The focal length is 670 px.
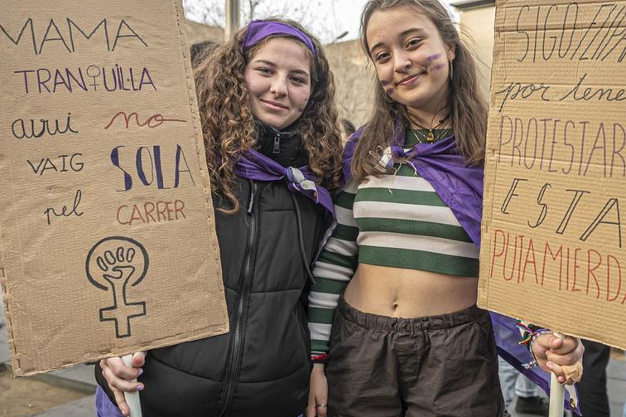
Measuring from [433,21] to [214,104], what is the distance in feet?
2.32

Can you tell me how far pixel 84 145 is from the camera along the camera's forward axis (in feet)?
5.23

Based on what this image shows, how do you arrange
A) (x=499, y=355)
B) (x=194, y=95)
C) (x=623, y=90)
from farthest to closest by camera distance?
(x=499, y=355) → (x=194, y=95) → (x=623, y=90)

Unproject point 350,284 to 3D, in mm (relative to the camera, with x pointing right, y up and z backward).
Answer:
(118, -235, -2068)

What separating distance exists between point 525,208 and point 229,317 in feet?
2.71

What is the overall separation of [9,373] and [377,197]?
457 centimetres

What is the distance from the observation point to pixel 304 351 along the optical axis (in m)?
1.91

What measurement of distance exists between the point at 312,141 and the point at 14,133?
0.86 metres

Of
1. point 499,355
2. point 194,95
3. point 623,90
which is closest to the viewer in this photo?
point 623,90

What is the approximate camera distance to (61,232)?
1584mm

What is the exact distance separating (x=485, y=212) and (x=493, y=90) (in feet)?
1.01

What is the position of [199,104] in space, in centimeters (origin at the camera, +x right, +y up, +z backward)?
(-34, 31, -201)

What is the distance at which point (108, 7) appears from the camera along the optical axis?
5.32 feet

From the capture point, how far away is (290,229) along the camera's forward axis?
1.93m

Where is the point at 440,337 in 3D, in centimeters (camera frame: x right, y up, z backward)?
(36, -36, -185)

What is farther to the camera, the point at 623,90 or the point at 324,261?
the point at 324,261

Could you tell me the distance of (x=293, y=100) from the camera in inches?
80.3

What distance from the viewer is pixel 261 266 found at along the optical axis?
1864mm

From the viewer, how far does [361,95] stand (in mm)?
23010

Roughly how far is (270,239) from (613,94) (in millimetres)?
974

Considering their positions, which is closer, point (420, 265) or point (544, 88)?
point (544, 88)

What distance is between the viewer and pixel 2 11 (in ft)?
5.12
